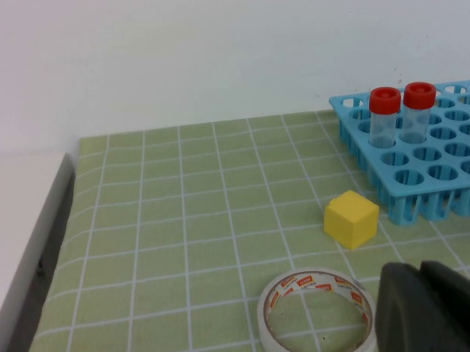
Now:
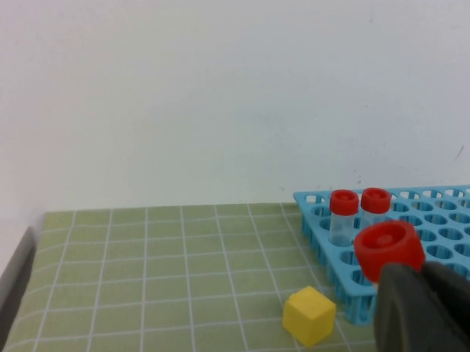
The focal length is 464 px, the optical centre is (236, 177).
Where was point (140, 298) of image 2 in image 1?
[180, 213]
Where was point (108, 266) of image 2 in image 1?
[146, 186]
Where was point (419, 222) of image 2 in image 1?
[467, 117]
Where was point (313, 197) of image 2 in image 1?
[351, 101]
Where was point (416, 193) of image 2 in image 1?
[462, 87]
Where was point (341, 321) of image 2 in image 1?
[385, 223]
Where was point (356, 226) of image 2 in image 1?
[398, 126]
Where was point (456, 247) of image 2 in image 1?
out of view
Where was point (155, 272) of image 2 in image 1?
[193, 188]
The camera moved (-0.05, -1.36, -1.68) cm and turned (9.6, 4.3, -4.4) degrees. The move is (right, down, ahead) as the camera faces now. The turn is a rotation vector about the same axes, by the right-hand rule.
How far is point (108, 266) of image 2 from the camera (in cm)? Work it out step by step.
Match in image 1: (146, 186)
Lens distortion: small
Corrected for the turn = (146, 186) rotated by (-9.6, -4.3, 4.4) degrees = (104, 257)
Shift in y = 257 - 266 = -9 px, too small to triangulate
Depth ≈ 56.1 cm
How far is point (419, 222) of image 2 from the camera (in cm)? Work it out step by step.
Match in image 1: (467, 117)
Lens distortion: small
Corrected for the turn = (467, 117) rotated by (-9.6, -4.3, 4.4) degrees = (425, 212)
Shift in y = 212 - 222 = -10 px
Pixels from centre = 212 - 177 = 35 px
Depth = (focal length · move down - pixels from centre · move ahead) / shift = (464 · (-1.36) - 35 · (-1.68)) / (-10) = (-631.04 - (-58.8)) / (-10) = -572.24 / (-10) = 57.2 cm
